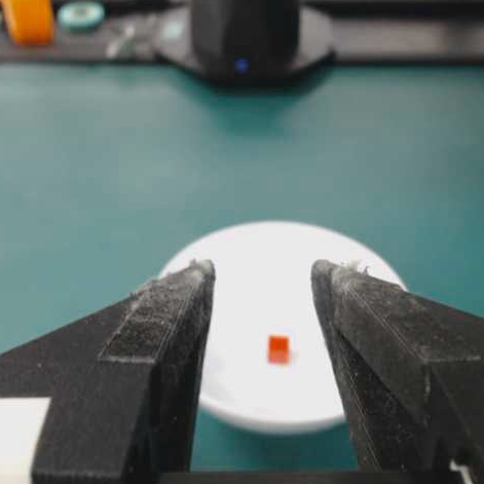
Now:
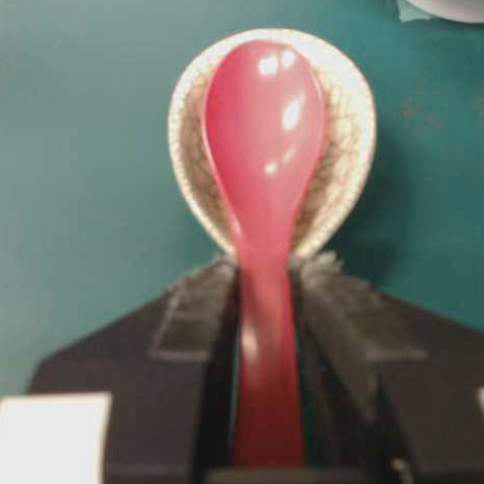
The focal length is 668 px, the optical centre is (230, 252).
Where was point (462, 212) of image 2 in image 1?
out of view
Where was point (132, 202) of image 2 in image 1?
out of view
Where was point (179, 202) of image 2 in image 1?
out of view
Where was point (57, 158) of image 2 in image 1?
out of view
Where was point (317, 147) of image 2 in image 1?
out of view
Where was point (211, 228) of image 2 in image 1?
out of view
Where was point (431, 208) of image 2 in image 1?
out of view
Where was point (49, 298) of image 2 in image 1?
out of view
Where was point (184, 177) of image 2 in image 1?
out of view
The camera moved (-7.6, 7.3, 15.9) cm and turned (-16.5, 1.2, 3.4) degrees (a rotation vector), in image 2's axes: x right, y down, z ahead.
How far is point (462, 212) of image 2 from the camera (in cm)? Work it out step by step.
In image 1: out of view, so can't triangulate
Depth ≈ 21.5 cm
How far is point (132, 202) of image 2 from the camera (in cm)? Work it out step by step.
In image 1: out of view, so can't triangulate
Depth ≈ 21.9 cm
